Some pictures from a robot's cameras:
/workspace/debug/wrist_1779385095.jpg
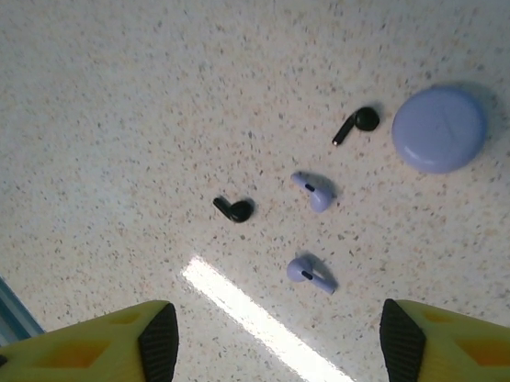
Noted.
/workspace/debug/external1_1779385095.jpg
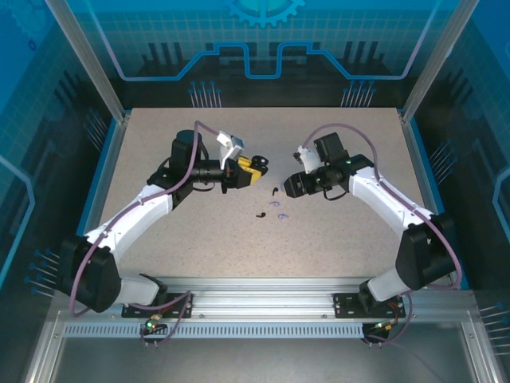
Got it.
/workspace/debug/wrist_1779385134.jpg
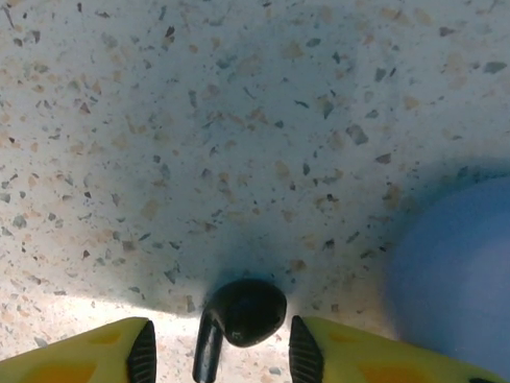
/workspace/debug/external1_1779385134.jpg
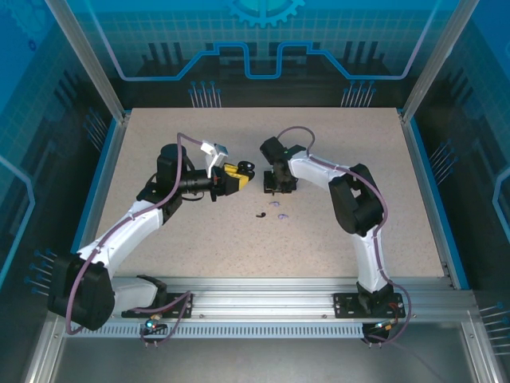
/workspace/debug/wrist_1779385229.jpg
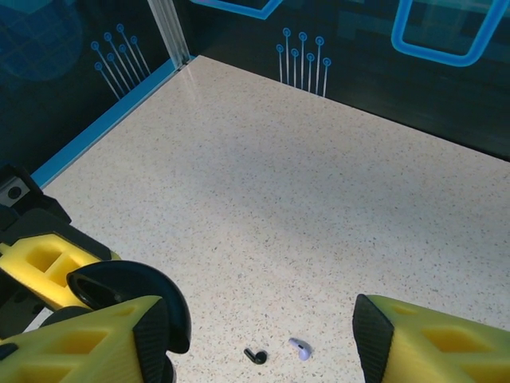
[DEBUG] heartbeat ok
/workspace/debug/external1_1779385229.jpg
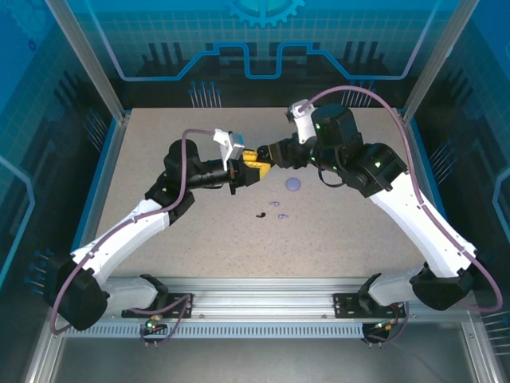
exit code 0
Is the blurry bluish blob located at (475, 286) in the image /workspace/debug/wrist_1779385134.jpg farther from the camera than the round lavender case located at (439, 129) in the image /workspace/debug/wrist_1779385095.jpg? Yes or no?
no
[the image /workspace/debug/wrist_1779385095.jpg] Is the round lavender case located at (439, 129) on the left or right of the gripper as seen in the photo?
right
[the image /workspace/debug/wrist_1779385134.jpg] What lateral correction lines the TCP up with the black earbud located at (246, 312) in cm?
0.5 to the right
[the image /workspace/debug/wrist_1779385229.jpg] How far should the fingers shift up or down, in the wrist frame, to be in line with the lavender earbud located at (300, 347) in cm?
29.1 down
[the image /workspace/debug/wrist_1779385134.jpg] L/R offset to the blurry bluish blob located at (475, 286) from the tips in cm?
4.7 to the right
